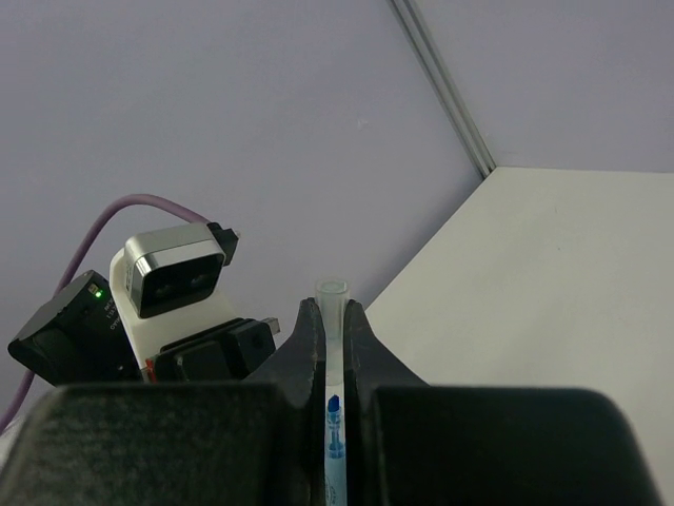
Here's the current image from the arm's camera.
Question: From the camera, how far is the spot at pixel [140, 299], in m?
Answer: 0.190 m.

Question: How far back from the spot at pixel [497, 61] is the spot at pixel [457, 210] along the optical axis, in m?
Answer: 0.178 m.

Question: Is it the spot at pixel [246, 488] or the spot at pixel [51, 229] that's closer to the camera?
Answer: The spot at pixel [246, 488].

Question: Which object lies further away from the lens, the spot at pixel [108, 375] or the spot at pixel [140, 185]?
Answer: The spot at pixel [140, 185].

